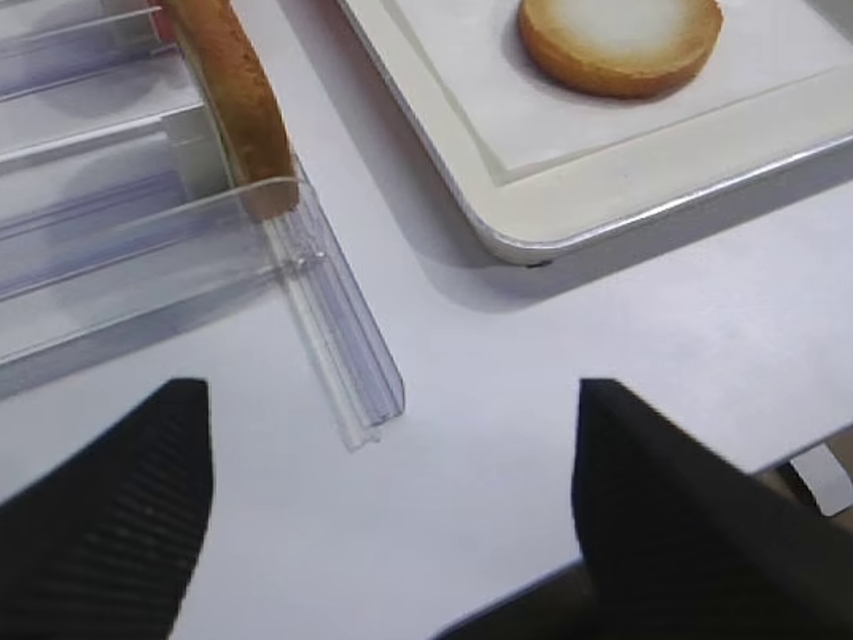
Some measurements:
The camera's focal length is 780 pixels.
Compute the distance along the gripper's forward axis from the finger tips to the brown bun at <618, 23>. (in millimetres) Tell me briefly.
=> Estimated 296 millimetres.
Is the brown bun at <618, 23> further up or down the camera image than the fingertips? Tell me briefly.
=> The brown bun at <618, 23> is further up in the camera image.
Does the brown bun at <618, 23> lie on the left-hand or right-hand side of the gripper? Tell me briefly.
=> Right, that's it.
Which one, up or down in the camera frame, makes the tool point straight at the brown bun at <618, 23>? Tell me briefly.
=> Should be up.
